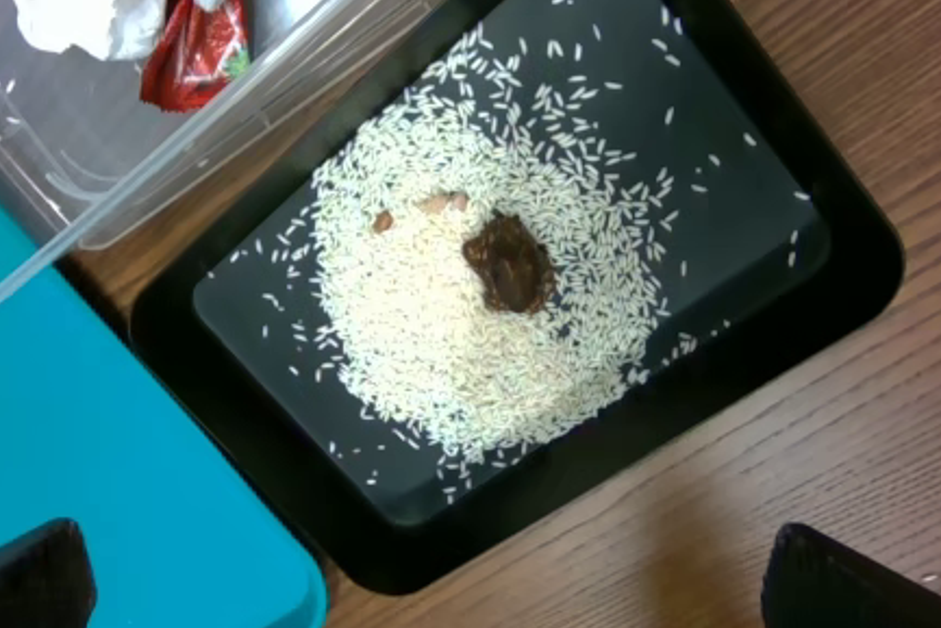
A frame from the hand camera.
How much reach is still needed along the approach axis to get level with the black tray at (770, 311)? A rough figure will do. 8in.
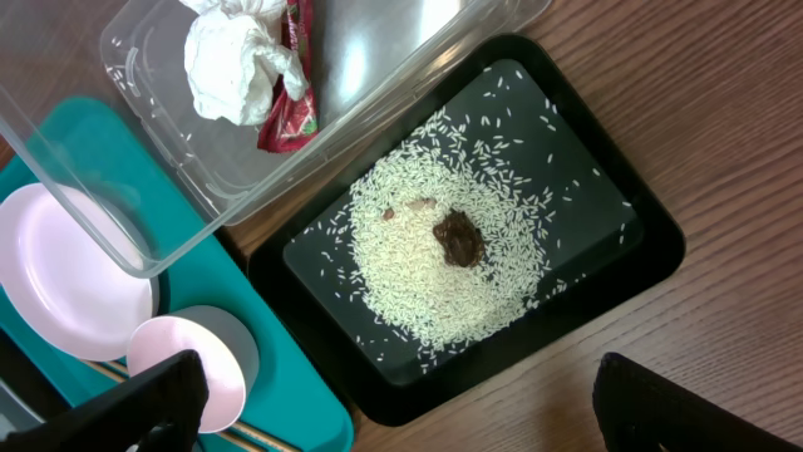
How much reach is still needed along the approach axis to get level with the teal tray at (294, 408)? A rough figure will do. 9in.
